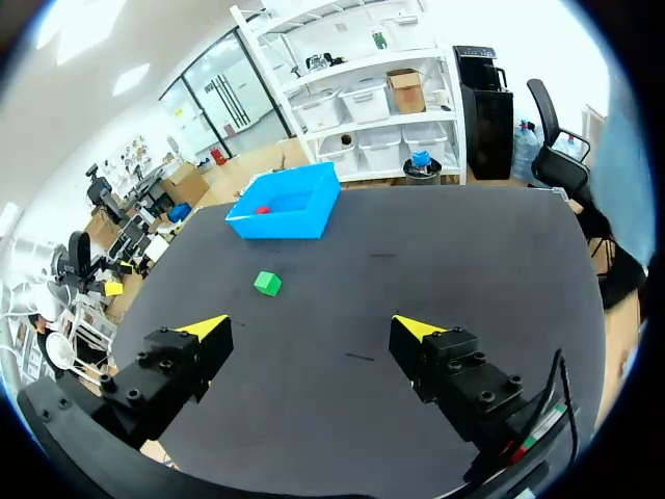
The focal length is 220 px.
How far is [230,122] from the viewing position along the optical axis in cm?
340.1

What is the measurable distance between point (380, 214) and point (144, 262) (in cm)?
339.2

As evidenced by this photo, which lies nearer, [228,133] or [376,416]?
[376,416]

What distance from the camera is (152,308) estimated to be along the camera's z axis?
0.481 metres

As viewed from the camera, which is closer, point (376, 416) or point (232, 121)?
point (376, 416)

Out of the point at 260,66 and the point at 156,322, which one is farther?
the point at 260,66

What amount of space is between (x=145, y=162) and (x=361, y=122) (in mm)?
4496

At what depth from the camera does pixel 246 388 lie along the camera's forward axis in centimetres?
26.1

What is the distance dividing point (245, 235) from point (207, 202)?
8.941 feet

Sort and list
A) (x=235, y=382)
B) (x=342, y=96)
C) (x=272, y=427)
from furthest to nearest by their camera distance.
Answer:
(x=342, y=96) > (x=235, y=382) > (x=272, y=427)

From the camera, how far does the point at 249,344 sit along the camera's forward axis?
314mm

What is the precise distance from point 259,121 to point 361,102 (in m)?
2.851

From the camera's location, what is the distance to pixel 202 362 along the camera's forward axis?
66 mm

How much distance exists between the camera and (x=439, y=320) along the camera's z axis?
0.768ft

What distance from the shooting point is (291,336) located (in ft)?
0.987

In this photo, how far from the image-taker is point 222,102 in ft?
10.125

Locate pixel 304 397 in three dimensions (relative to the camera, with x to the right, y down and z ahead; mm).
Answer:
(-19, 198, 229)

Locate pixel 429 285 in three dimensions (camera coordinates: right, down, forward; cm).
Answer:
(15.1, 5.9, 27.2)

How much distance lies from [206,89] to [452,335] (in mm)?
4538

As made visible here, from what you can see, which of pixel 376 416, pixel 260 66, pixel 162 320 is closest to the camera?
pixel 376 416

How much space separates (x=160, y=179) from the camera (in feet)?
9.302

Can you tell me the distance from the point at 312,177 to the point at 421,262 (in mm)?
318

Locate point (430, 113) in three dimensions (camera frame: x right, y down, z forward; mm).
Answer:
(657, -766, 1020)
